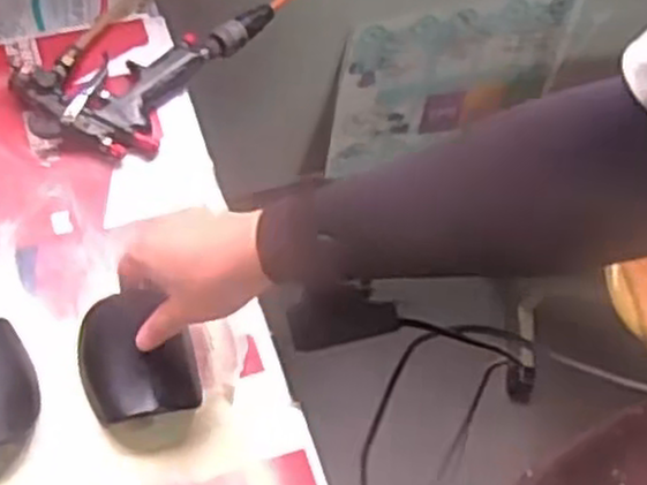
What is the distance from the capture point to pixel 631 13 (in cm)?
154.5

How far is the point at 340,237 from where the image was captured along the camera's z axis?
1.717 ft

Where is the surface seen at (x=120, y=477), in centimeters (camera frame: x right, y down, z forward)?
(-14.7, 17.0, 63.5)

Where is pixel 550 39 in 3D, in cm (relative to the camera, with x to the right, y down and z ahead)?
(37.5, -33.9, 150.6)

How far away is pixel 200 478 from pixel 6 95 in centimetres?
38.6

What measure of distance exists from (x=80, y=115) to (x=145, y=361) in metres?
0.236

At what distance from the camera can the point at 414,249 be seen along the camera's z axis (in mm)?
520

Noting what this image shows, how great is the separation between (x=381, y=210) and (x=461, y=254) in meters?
0.052

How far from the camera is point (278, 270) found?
21.34 inches

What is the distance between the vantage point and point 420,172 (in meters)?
0.503

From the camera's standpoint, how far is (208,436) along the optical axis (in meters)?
0.662

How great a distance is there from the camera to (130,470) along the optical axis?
637mm

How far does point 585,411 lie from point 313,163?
0.613 m

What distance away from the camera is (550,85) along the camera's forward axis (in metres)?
1.589

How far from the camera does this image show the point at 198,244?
1.852 ft

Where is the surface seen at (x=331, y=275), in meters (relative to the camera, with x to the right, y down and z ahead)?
(0.004, 0.020, 0.536)
